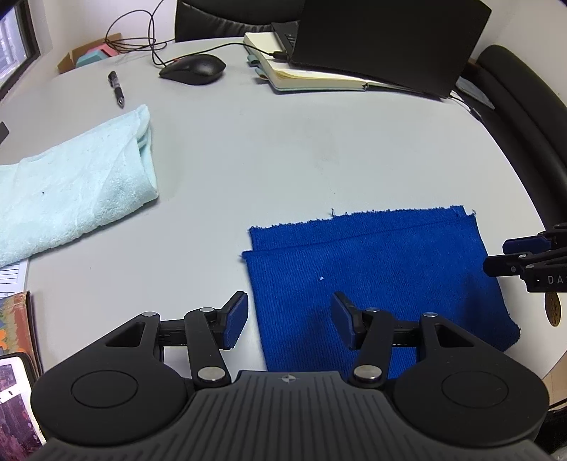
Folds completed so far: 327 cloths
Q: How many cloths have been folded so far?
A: So far, 327 cloths have been folded.
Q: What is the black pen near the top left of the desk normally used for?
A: Writing
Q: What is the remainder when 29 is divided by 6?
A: The remainder is 5.
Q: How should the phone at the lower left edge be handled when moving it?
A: Hold it gently by its sides and avoid pressing hard on the screen.
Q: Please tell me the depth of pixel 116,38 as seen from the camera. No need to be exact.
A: It's 1.01 m away.
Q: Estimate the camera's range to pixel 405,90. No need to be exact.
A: I'd say 0.39 m.
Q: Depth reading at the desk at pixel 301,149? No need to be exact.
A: Roughly 0.28 m from the viewpoint.
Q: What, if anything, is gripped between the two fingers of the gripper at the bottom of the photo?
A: Nothing
